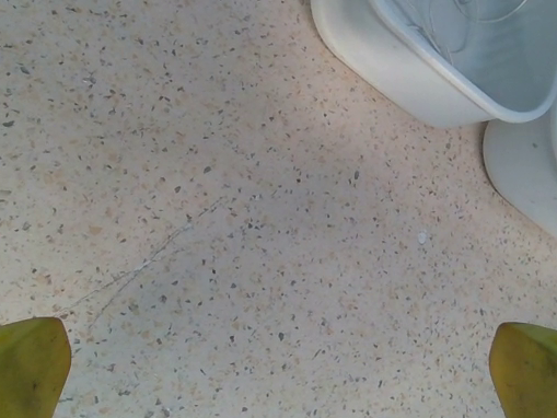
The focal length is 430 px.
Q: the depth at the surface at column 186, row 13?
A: 22.3 cm
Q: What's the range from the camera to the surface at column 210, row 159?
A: 22.2 cm
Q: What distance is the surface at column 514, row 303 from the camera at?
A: 31.6 cm
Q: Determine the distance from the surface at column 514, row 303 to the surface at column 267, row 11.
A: 26.8 cm
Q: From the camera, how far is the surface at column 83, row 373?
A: 18.8 cm
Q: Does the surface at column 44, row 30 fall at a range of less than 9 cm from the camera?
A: nope
